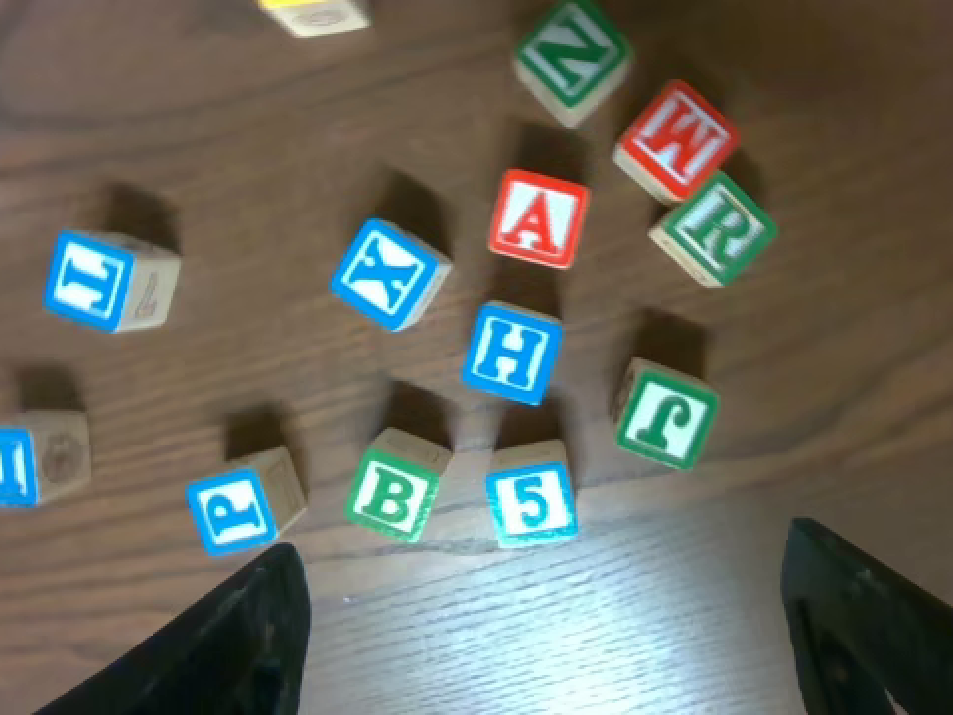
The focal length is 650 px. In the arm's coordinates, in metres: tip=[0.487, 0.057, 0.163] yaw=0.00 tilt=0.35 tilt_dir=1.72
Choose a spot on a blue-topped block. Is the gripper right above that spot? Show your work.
Blue-topped block: pixel (509, 364)
Going straight down, the gripper lands at: (552, 406)
Error right in the image ~ -0.014 m
Error up in the image ~ 0.020 m
Image right, in the arm's axes = (cos(yaw), sin(yaw)) = (cos(0.00), sin(0.00)) = (1.000, 0.000)
Image up, in the arm's axes = (-sin(yaw), cos(yaw)) = (0.000, 1.000)
Move = error right * image right + error up * image up = -0.014 * (1.000, 0.000) + 0.020 * (0.000, 1.000) = (-0.014, 0.020) m
Goal = tip + move = (0.487, 0.057) + (-0.014, 0.020) = (0.473, 0.077) m
Length of the move = sqrt((-0.014)**2 + 0.020**2) = 0.024 m
Lined up (within 0.02 m)? 0.024 >= 0.02, so no
